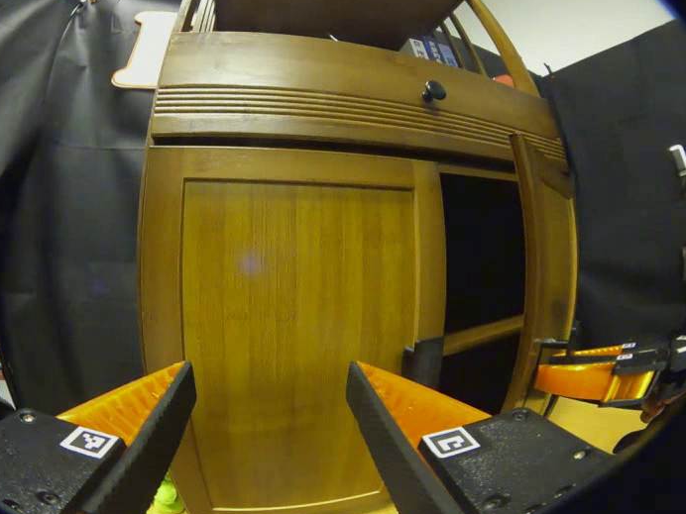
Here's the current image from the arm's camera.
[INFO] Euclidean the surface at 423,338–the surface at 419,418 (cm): 19.7
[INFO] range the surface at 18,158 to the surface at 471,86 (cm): 83.3
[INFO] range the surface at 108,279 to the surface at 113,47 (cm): 72.8
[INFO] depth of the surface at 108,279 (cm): 54.3
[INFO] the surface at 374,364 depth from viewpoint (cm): 28.3
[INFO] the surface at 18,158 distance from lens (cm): 35.8
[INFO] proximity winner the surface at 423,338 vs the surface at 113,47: surface at 423,338
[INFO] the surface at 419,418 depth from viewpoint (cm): 10.6
